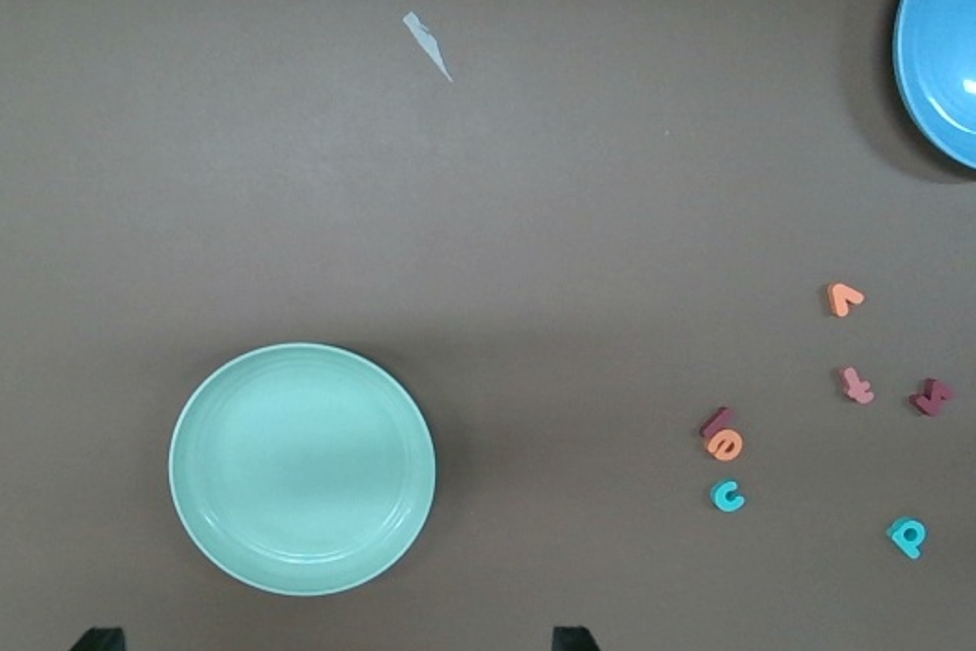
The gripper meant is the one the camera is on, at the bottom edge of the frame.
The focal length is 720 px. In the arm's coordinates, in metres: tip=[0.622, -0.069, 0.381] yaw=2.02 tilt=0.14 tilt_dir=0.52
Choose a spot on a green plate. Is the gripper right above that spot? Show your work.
Green plate: pixel (300, 447)
Going straight down, the gripper lands at: (367, 338)
Error right in the picture ~ -0.053 m
Error up in the picture ~ -0.081 m
Picture right, in the arm's axes = (cos(yaw), sin(yaw)) = (cos(2.02), sin(2.02)) = (-0.434, 0.901)
Picture up, in the arm's axes = (-sin(yaw), cos(yaw)) = (-0.901, -0.434)
Move = error right * picture right + error up * picture up = -0.053 * (-0.434, 0.901) + (-0.081) * (-0.901, -0.434) = (0.096, -0.013) m
Target = tip + move = (0.622, -0.069) + (0.096, -0.013) = (0.718, -0.082) m
Distance to move = sqrt(0.096**2 + (-0.013)**2) = 0.097 m
Lined up (within 0.02 m)? 0.097 >= 0.02, so no
